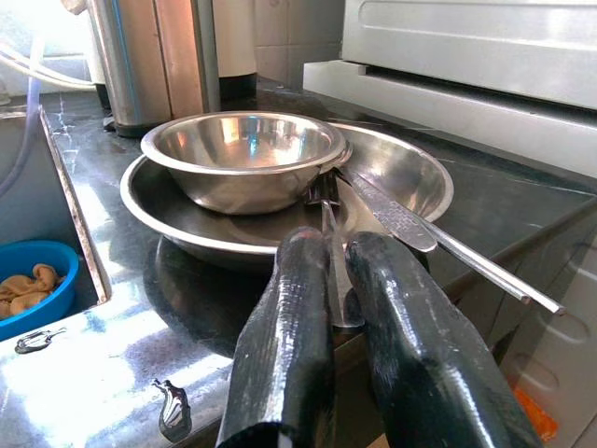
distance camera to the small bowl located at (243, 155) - 25.0 cm
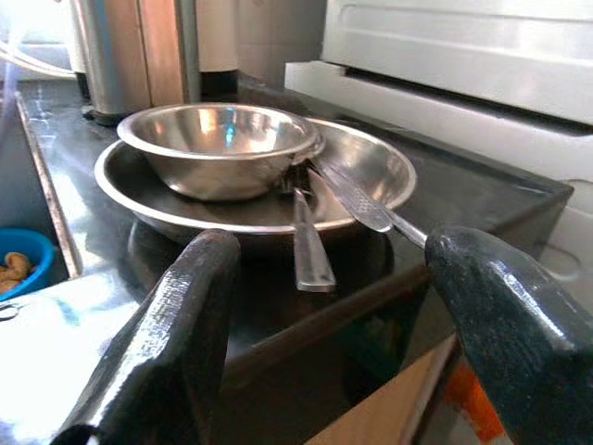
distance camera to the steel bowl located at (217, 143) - 25.6 cm
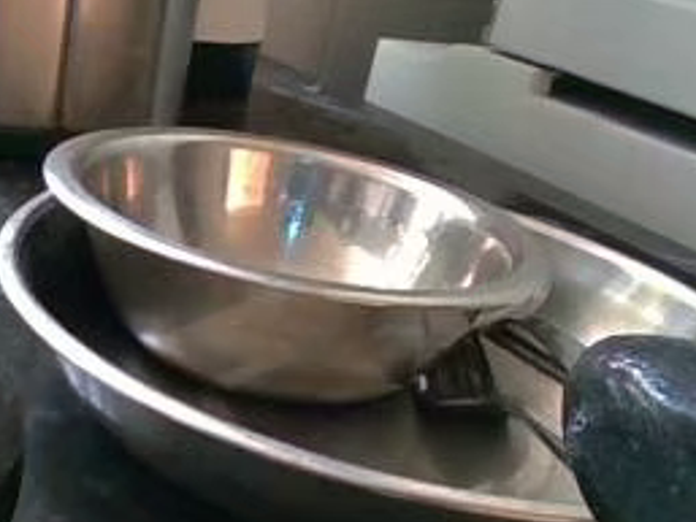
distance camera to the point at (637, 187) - 53.6 cm
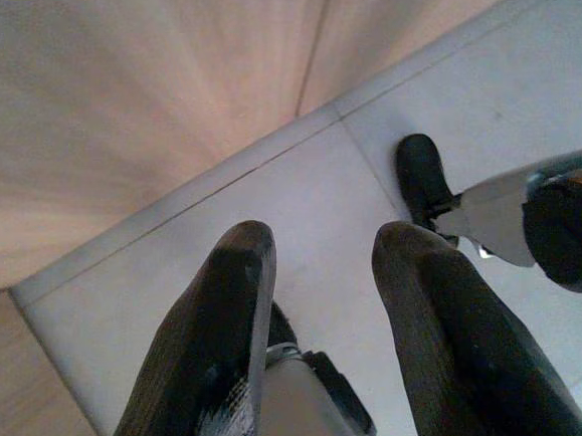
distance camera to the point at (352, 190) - 64.6 cm
